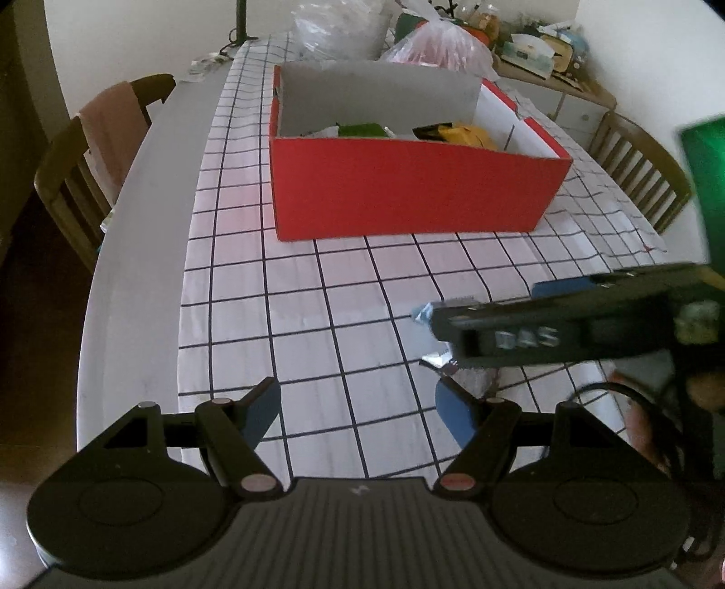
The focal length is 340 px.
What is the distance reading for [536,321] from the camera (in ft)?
0.360

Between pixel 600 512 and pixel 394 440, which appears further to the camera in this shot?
pixel 394 440

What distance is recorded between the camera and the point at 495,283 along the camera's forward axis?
29.5 centimetres

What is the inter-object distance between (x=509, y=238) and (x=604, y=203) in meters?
0.241

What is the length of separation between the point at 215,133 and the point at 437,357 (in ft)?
1.347

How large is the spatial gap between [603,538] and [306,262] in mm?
277

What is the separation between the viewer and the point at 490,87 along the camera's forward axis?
355 millimetres

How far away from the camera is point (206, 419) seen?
8.3 cm

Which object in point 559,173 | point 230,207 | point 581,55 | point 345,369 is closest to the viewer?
point 345,369

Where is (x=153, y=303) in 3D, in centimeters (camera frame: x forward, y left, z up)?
(25.0, 17.4, -0.2)

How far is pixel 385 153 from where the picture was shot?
0.750 feet

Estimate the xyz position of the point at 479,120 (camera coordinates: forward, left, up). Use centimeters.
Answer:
(40.3, -16.7, 25.1)

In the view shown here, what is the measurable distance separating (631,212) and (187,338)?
64.3 cm

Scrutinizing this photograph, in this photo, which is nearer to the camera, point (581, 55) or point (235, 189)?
point (235, 189)

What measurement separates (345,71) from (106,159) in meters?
0.547

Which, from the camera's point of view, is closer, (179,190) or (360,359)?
(360,359)

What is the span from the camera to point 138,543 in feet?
0.118

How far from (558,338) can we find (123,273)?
1.100 ft

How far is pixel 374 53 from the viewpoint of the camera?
1.826 ft

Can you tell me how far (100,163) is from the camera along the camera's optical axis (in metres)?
0.516

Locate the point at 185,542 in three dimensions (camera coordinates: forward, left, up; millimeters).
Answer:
(39, 28, -39)

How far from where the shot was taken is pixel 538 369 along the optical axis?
0.248 metres

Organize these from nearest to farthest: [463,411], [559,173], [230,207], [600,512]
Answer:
1. [600,512]
2. [463,411]
3. [559,173]
4. [230,207]
